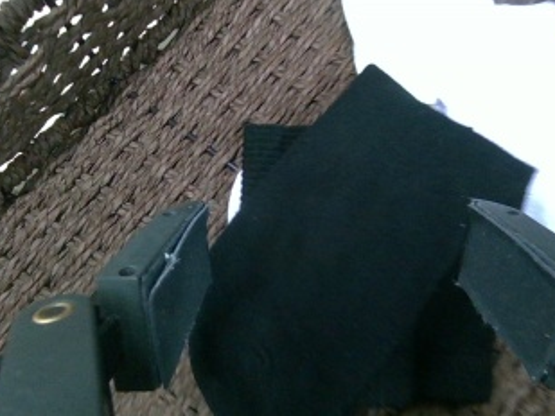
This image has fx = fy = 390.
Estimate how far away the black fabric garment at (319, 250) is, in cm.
16.2
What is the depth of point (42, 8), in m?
0.141
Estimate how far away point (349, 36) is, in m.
0.203
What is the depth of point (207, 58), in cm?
19.8
